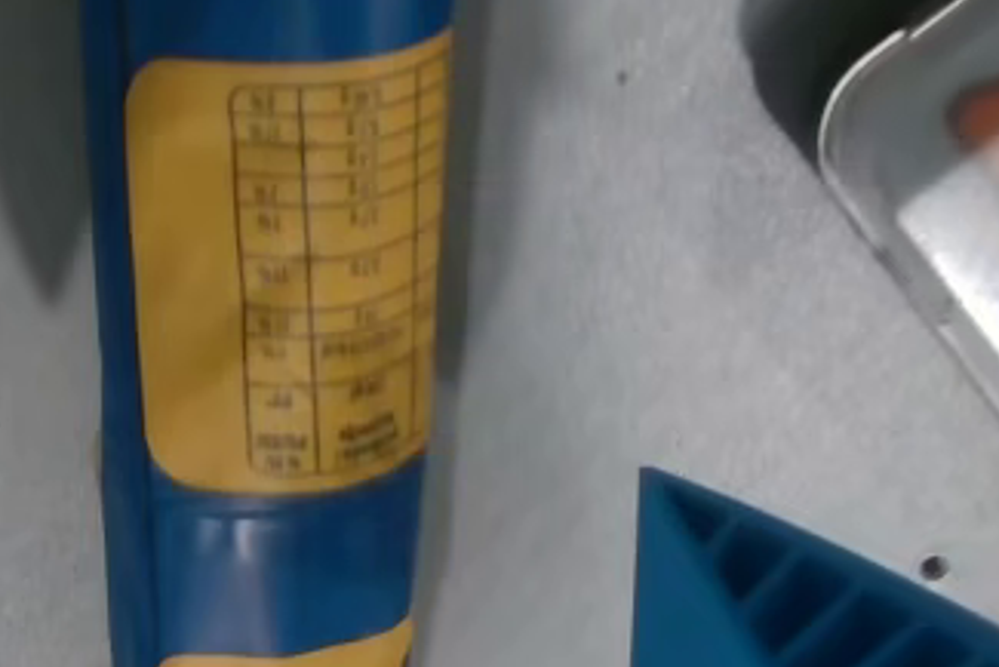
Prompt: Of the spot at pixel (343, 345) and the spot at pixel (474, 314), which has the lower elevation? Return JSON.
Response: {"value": "spot at pixel (474, 314)"}

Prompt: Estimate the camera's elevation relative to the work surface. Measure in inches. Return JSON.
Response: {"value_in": 8.4}

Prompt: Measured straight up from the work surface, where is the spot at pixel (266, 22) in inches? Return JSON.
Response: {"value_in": 1.2}

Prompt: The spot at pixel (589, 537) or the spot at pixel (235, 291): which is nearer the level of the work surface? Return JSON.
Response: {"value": "spot at pixel (589, 537)"}

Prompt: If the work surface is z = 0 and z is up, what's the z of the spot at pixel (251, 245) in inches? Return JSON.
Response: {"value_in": 1.2}

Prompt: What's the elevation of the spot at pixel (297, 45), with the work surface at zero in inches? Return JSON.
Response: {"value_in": 1.2}

